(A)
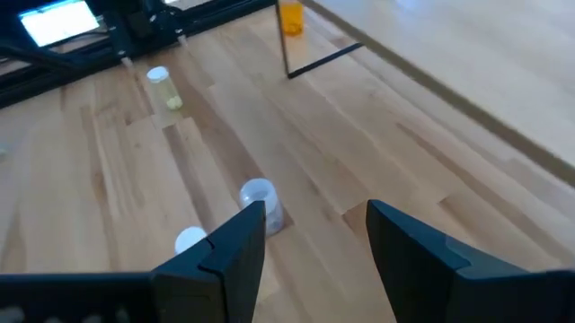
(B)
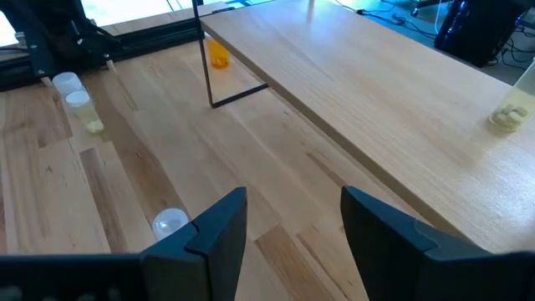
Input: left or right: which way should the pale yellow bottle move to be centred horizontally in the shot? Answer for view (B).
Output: left
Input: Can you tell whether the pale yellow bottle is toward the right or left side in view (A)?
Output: left
